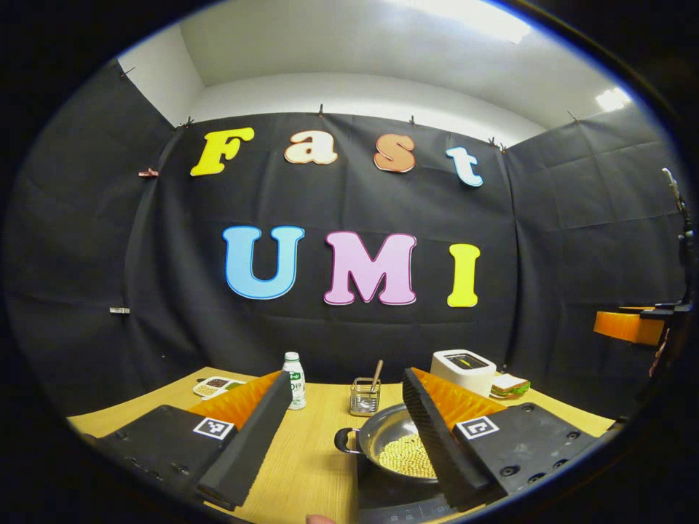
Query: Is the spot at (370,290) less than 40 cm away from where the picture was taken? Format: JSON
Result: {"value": false}
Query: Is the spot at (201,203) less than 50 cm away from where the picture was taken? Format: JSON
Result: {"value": false}
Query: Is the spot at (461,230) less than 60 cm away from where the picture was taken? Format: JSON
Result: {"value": false}
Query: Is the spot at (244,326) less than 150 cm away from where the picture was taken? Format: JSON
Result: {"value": true}
